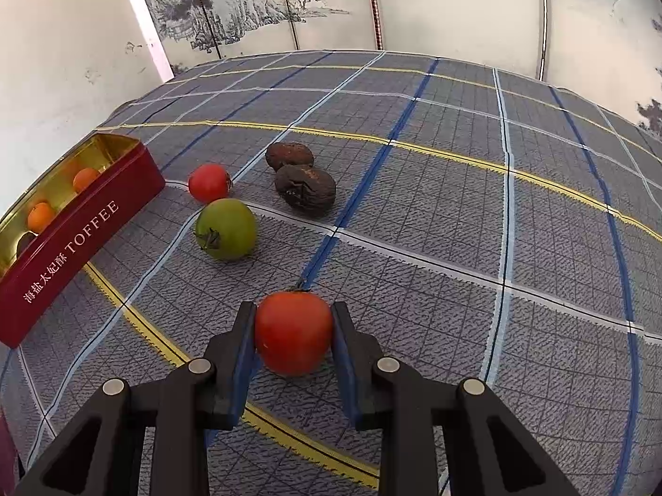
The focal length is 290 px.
**Looking at a transparency of this image from its reverse side, is the green tomato at (224, 227) to the right or left?**
Right.

**Suppose the picture is rotated 270 degrees clockwise. Is the green tomato at (224, 227) then in the top or bottom half?**
Bottom.

**Using a camera frame where z increases straight out from the lens, is the z value of the round red tomato at (293, 321) smaller than that of the green tomato at (224, 227)?**
Yes.

